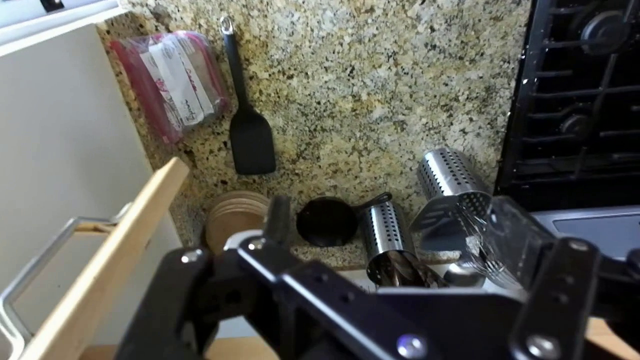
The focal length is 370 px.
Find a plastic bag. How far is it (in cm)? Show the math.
Location: (167, 60)
Endpoints: (137, 95), (214, 57)
Size in pixels = √((214 - 137)² + (95 - 57)²) = 86 px
Actual size ≈ 16.0 cm
Depth = focal length × actual size / size in pixels = 370 × 16.0 / 86 = 68.8 cm
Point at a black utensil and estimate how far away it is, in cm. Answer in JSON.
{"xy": [325, 219], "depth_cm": 93.2}
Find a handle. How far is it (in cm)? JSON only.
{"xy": [225, 20], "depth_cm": 69.4}
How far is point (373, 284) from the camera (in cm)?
86.8
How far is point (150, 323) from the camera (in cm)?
8.3
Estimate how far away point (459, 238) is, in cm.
65.0
